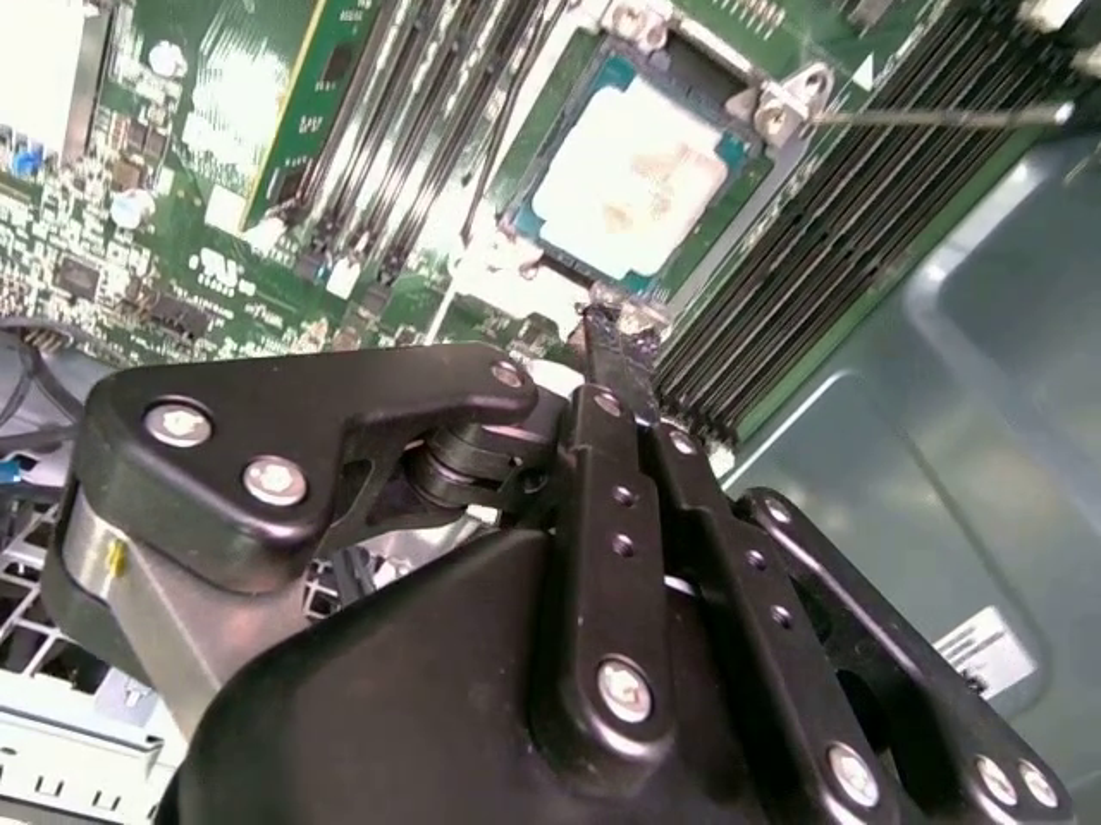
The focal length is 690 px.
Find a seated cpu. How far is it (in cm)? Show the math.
Pixel: (633, 165)
Edge pixels: (580, 270), (686, 83)
Size in pixels = √((686 - 580)² + (270 - 83)²) = 215 px
Actual size ≈ 5.7 cm
Distance = focal length × actual size / size in pixels = 690 × 5.7 / 215 = 18.3 cm
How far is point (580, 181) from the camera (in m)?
0.19
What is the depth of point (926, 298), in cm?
20.3
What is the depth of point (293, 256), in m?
0.21
